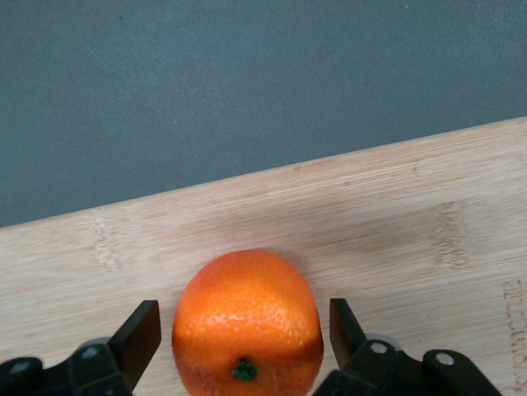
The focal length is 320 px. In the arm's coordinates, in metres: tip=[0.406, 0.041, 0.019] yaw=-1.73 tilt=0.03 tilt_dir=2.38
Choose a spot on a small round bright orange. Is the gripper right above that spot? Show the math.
Small round bright orange: pixel (246, 322)
Going straight down, the gripper lands at: (245, 322)
Gap right in the image ≈ 0.004 m
Gap up in the image ≈ 0.020 m
Image right, in the arm's axes = (cos(yaw), sin(yaw)) = (cos(-1.73), sin(-1.73)) = (-0.159, -0.987)
Image up, in the arm's axes = (-sin(yaw), cos(yaw)) = (0.987, -0.159)
Move = gap right * image right + gap up * image up = 0.004 * (-0.159, -0.987) + 0.020 * (0.987, -0.159) = (0.019, -0.007) m
Target = tip + move = (0.406, 0.041) + (0.019, -0.007) = (0.425, 0.034) m
Length of the move = sqrt(0.019^2 + (-0.007)^2) = 0.02025 m
Lined up (within 0.02 m)? 0.02025 >= 0.02, so no
